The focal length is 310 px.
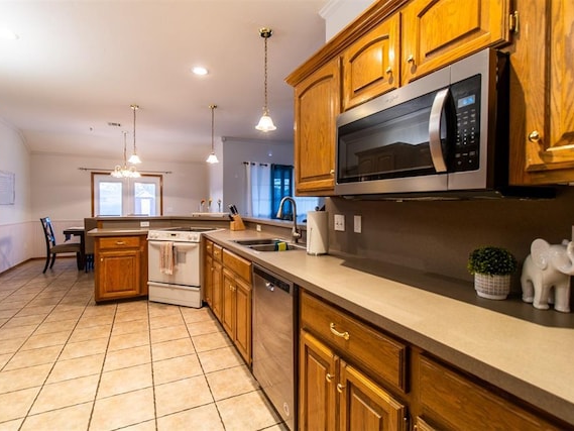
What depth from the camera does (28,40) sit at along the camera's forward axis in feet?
8.45

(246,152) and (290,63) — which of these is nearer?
(290,63)

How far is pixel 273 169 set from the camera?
21.0 feet

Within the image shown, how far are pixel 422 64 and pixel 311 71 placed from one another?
2.90ft

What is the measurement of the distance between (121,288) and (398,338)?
12.1 ft

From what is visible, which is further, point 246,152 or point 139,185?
point 139,185

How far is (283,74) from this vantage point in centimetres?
332

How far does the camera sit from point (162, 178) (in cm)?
766

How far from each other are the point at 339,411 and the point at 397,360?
44 cm

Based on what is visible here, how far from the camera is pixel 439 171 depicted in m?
1.03

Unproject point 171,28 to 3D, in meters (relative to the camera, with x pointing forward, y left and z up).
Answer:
(2.43, 0.92, 1.49)

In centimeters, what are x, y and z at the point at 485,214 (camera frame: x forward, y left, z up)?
(123, -79, 0)

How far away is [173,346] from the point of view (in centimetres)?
261

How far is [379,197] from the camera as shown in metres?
1.45

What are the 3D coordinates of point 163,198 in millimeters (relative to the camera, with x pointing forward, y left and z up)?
(7718, 3141, 438)

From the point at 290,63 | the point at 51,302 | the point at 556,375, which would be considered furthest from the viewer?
the point at 51,302

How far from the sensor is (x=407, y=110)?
118 cm

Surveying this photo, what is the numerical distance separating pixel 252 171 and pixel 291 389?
16.6 ft

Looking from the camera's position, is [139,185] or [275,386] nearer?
[275,386]

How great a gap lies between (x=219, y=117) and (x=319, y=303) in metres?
4.24

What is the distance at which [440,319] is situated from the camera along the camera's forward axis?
903 mm

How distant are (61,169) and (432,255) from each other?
797 centimetres

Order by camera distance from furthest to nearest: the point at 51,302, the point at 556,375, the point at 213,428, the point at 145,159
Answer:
the point at 145,159, the point at 51,302, the point at 213,428, the point at 556,375
